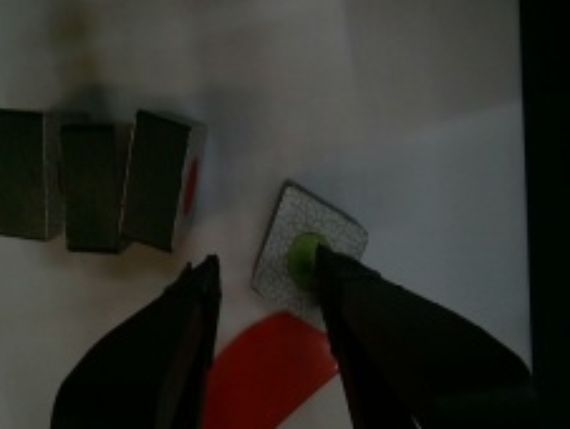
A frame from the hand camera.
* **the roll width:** 1.0 inches
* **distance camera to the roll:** 6.0 inches
